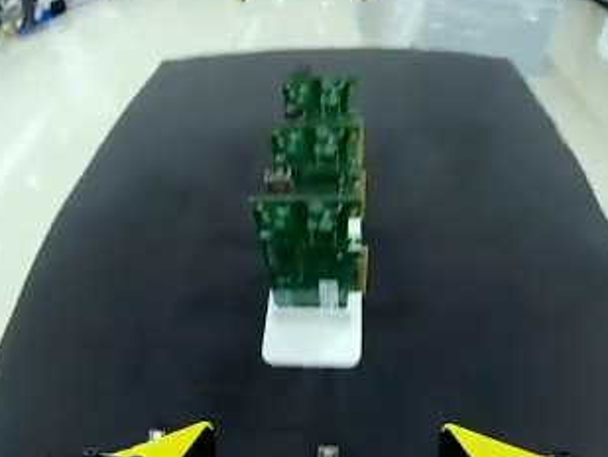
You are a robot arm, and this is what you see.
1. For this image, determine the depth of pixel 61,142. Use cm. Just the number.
214.7
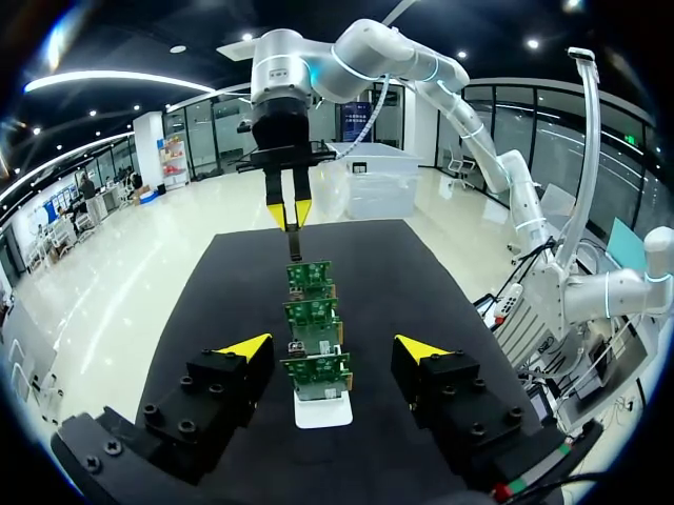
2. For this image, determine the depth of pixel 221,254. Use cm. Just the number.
61.2
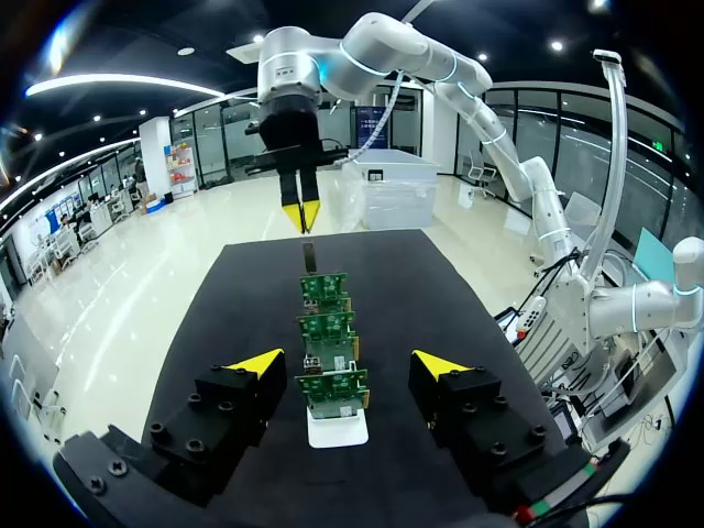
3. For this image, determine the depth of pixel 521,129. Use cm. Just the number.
279.4
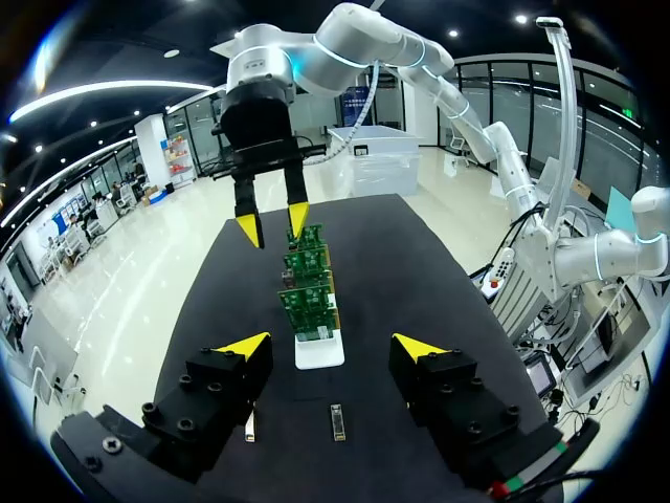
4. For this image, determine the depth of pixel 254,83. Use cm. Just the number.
15.6
